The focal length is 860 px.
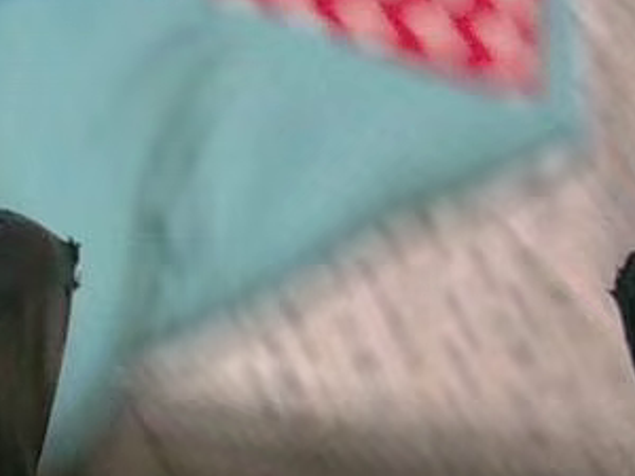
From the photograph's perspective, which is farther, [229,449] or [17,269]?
[229,449]

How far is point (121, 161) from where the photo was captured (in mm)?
258

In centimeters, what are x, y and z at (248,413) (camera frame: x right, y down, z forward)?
(-2.0, 4.9, 24.4)

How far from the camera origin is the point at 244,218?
0.850 ft

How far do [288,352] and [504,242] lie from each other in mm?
82

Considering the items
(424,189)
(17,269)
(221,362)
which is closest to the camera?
(17,269)

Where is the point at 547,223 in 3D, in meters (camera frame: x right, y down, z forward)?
(0.076, -0.005, 0.290)

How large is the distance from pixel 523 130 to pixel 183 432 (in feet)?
0.51

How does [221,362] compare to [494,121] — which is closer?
[221,362]

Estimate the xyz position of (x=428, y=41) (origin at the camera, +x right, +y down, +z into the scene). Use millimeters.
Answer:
(41, -73, 321)

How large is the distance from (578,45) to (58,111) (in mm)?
198

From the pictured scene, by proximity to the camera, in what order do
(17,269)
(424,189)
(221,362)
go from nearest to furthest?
(17,269)
(221,362)
(424,189)

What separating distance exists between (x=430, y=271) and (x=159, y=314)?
86 mm

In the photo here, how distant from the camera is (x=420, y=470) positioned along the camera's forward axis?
25.4 cm

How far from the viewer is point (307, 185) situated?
0.27 meters

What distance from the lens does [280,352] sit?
25.1 cm

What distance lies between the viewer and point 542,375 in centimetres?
26.0

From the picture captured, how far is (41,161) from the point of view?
0.26 m

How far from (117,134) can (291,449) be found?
4.26 inches

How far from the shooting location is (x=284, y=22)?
0.31 meters

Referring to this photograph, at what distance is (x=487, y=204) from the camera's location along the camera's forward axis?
0.29m

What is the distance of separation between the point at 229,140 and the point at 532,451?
0.427 ft
